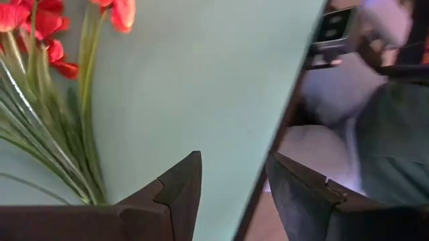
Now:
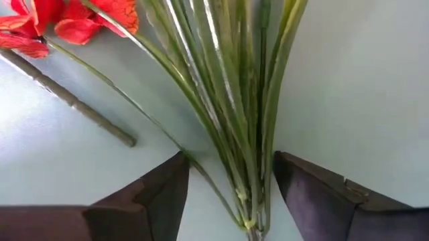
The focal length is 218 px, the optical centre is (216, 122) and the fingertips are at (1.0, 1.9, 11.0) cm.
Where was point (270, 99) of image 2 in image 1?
[85, 130]
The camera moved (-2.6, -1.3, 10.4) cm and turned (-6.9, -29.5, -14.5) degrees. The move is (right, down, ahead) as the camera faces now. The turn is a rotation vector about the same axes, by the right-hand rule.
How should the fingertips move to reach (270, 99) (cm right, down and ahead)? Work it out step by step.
Same point in image 1: (85, 130)
Lens distortion: small
Without the rotation = (85, 130) rotated by (6.9, 29.5, 14.5) degrees = (214, 89)
Parallax in x = 214 - 270 = -56 px
Pixels from centre = 214 - 216 = -2 px
Depth = (focal length * move right - pixels from centre * move ahead) / parallax = (218 * (-2.6) - (-2) * 10.4) / (-56) = (-566.8 - (-20.8)) / (-56) = -546 / (-56) = 9.8 cm
Right of the camera = (x - centre x) * depth / focal length = (270 - 216) * 9.8 / 218 = 2.4 cm
Down from the camera = (y - centre y) * depth / focal length = (99 - 122) * 9.8 / 218 = -1.0 cm
From the fingertips = (right, down, depth) - fingertips = (2.4, -1.0, 9.8) - (1.0, 1.9, 11.0) = (1.4, -2.9, -1.2) cm
Would closing now pinch that exact spot? no
